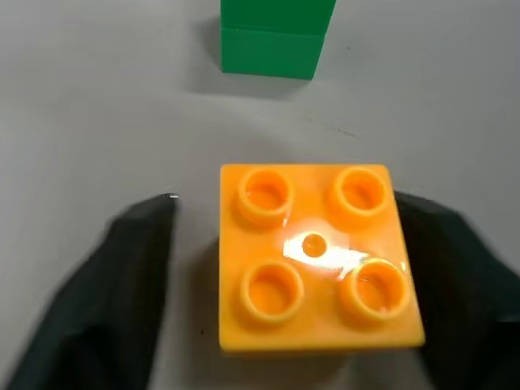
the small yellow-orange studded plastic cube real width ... 37 mm
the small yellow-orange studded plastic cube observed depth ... 73 mm
